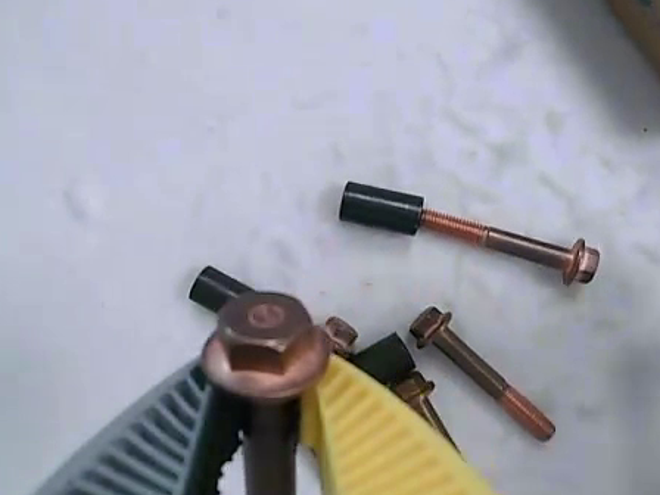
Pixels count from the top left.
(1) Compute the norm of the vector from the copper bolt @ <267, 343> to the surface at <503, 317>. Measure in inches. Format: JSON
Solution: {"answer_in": 8.1}
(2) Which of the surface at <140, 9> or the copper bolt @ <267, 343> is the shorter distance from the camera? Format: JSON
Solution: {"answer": "copper bolt @ <267, 343>"}
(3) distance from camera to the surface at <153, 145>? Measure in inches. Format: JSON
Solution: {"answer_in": 12.7}
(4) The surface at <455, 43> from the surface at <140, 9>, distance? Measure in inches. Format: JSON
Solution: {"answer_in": 6.1}
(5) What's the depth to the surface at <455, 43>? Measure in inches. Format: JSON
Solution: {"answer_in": 12.2}
